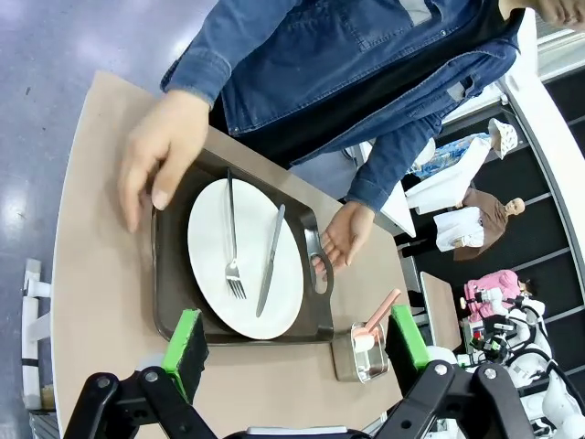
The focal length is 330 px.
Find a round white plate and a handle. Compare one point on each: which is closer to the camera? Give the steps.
Round white plate: pixel (207, 232), depth ≈ 44.9 cm
Handle: pixel (230, 187), depth ≈ 50.7 cm
Comparison: 44.9 < 50.7
Closer: round white plate
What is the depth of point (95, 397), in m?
0.078
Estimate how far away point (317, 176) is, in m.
2.858
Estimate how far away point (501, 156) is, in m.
1.904
